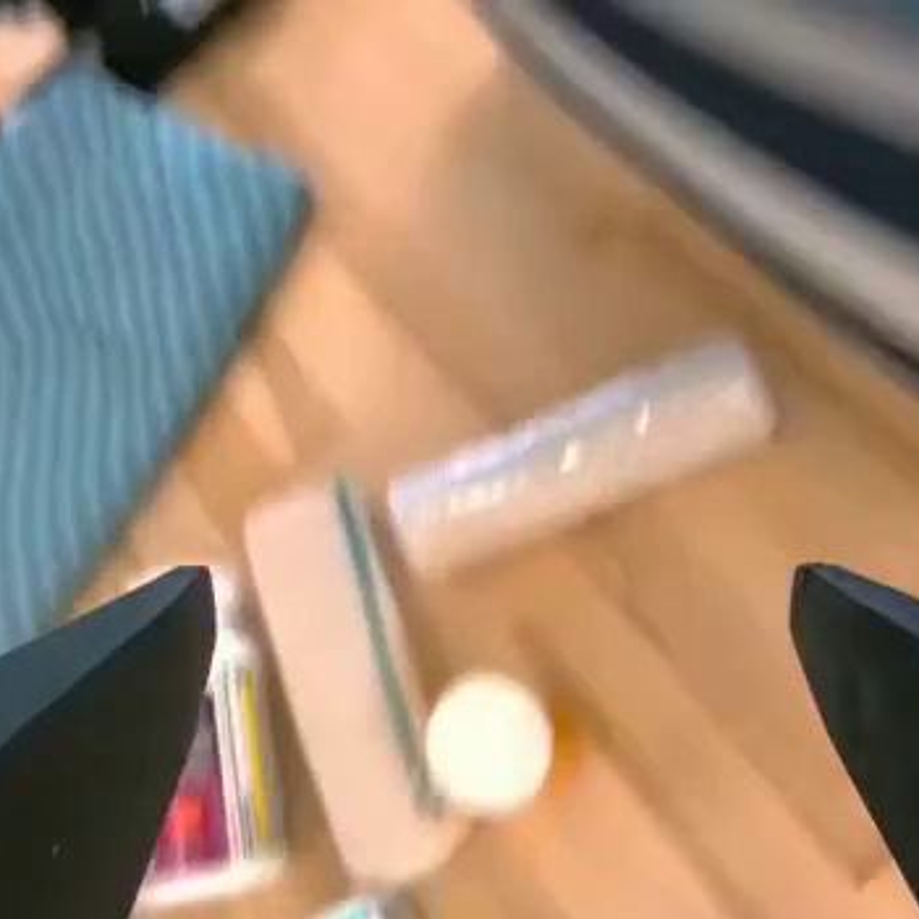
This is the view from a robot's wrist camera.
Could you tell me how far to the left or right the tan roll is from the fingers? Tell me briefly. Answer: 5.7 centimetres left.
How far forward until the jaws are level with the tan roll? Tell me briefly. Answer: Roughly 20.2 centimetres ahead of the tips.
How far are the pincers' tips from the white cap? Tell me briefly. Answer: I estimate 20.7 centimetres.
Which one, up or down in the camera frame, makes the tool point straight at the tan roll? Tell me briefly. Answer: Down from the camera's view.
